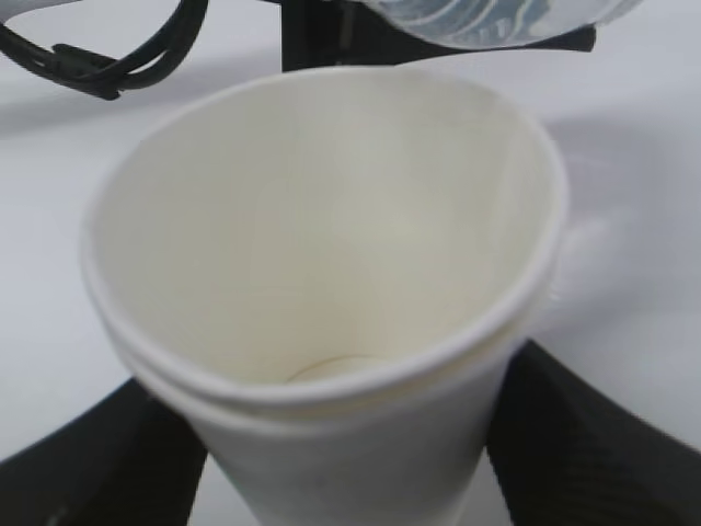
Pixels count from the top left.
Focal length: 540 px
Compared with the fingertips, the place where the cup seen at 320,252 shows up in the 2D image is higher.
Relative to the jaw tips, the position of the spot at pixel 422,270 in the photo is higher.
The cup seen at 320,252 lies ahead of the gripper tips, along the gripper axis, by 1.8 cm.
